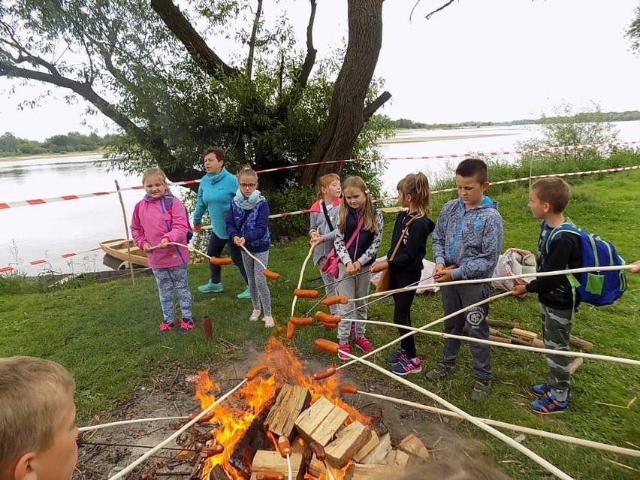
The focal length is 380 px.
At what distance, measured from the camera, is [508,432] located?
2912mm

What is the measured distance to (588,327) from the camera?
14.5 feet

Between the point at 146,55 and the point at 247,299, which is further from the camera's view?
the point at 146,55

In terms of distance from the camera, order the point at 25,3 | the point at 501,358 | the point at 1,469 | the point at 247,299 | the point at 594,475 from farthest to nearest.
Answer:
1. the point at 25,3
2. the point at 247,299
3. the point at 501,358
4. the point at 594,475
5. the point at 1,469

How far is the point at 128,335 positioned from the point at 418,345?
11.6 ft

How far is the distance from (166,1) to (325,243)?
6.96 meters

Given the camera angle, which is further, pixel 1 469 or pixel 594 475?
pixel 594 475

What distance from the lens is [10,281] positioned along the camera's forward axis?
6965 millimetres

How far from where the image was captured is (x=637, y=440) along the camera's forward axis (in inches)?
109

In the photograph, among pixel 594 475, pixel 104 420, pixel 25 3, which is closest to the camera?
pixel 594 475

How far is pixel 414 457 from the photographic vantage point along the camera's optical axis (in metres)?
2.44

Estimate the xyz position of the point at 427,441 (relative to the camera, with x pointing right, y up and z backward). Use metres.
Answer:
(0.79, -1.48, -2.81)

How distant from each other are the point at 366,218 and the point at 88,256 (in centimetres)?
901

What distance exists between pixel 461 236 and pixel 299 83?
6934 millimetres

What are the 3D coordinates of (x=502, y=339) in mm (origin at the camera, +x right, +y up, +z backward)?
(2006, -1095, -4188)

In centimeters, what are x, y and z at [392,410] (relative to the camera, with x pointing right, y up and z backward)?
(60, -140, -314)

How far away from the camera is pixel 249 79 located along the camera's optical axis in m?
8.59

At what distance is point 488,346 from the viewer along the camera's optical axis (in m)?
3.41

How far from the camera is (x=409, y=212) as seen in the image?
3619 mm

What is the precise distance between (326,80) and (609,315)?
7.32m

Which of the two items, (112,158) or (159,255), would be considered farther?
(112,158)

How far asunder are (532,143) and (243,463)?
16.1m

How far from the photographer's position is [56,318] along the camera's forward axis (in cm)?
544
